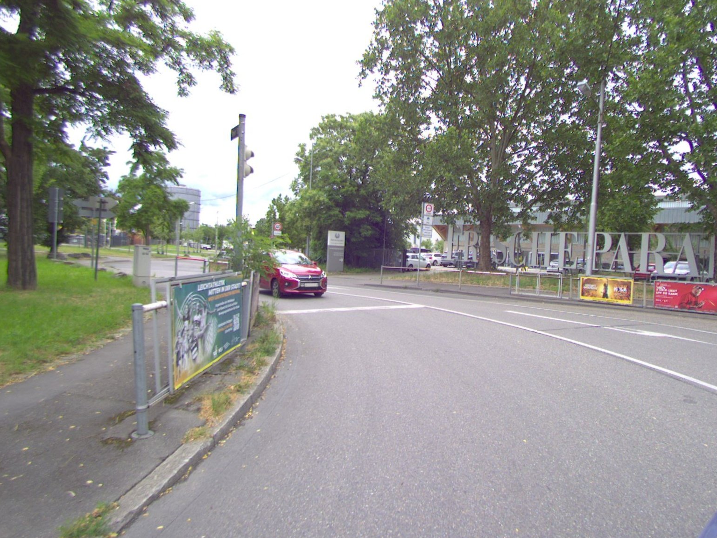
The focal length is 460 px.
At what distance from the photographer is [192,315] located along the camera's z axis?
4402 mm

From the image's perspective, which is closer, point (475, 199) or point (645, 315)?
point (645, 315)

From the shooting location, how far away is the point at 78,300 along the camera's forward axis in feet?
29.4

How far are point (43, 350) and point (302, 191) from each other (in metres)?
31.1

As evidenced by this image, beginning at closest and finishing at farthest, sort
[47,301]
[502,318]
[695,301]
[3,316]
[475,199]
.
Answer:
1. [3,316]
2. [47,301]
3. [502,318]
4. [695,301]
5. [475,199]

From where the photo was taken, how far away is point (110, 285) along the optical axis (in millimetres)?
11886

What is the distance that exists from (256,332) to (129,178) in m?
57.4

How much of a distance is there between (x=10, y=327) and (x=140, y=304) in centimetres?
397

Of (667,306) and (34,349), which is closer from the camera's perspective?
(34,349)

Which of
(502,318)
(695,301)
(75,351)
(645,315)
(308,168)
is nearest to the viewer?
(75,351)

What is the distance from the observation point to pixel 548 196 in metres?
28.3

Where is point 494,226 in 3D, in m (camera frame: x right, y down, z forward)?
(7.63, -2.27, 25.71)

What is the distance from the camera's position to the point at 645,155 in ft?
68.2

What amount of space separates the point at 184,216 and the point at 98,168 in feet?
63.7

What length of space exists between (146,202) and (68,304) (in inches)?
2031

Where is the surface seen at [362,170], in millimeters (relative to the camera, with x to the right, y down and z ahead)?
(348, -7926, 38765)

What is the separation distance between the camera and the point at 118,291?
10.6m

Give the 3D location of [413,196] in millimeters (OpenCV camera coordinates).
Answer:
(3249, -4096, 26985)

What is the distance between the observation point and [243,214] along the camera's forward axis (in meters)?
7.12

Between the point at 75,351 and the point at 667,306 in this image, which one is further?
the point at 667,306

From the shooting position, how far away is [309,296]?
47.5 ft

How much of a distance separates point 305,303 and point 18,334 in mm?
7331

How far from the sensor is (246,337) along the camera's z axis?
7.03 metres
